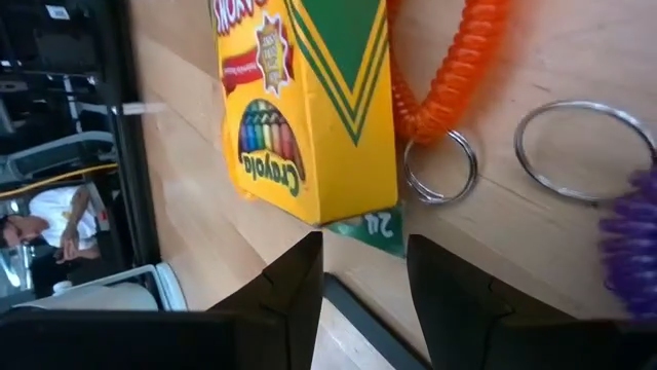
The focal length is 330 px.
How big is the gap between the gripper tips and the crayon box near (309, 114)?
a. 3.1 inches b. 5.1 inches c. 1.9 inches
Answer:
c.
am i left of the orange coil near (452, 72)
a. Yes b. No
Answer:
a.
